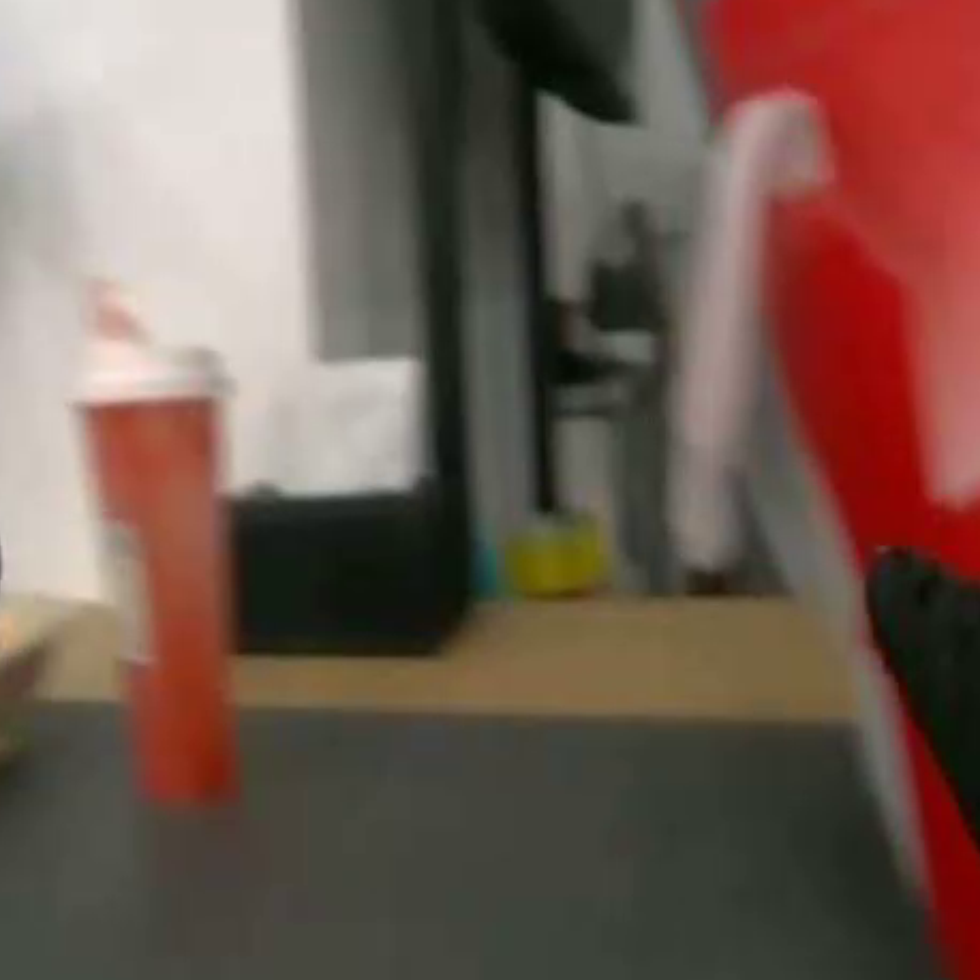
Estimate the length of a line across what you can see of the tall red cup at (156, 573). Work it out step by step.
Real span: about 6.4 cm
Opposite edges: (109, 575), (227, 571)
Span in pixels = sqrt((227 - 109)^2 + (575 - 571)^2) = 118 px
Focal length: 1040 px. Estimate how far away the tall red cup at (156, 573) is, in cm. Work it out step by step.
Depth = focal length * real span / span in pixels = 1040 * 6.4 / 118 = 56.4 cm
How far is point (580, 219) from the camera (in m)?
2.792
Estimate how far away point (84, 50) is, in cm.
105.4
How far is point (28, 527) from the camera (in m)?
1.148
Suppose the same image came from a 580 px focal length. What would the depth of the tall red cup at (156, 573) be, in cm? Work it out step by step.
Depth = focal length * real span / span in pixels = 580 * 6.4 / 118 = 31.5 cm
